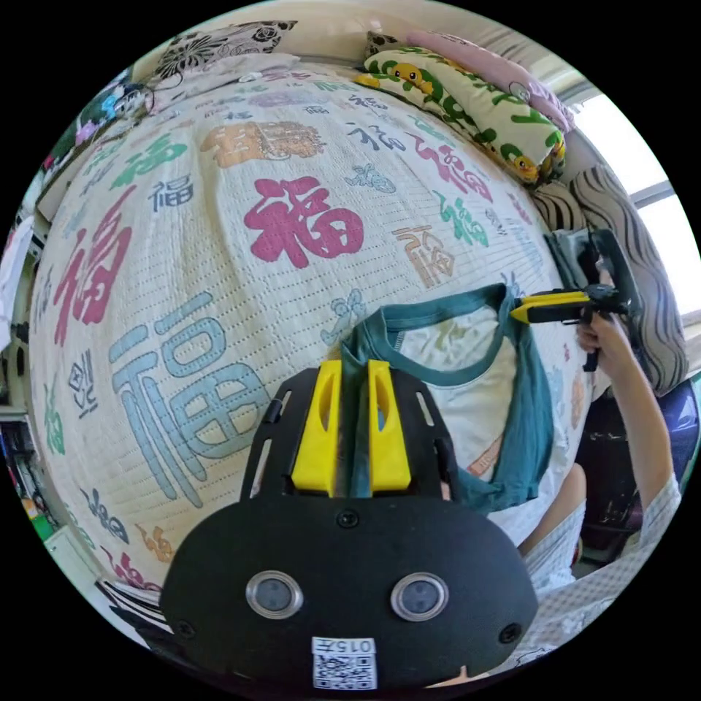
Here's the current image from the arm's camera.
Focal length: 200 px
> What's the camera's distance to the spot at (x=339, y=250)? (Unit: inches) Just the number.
7.7
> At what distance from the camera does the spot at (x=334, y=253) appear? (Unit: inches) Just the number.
7.6
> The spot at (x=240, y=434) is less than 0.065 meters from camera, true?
No.
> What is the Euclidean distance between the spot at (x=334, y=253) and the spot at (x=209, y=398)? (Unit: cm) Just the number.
18.0
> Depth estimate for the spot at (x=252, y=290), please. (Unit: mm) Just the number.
165
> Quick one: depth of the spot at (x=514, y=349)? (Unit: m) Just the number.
0.255
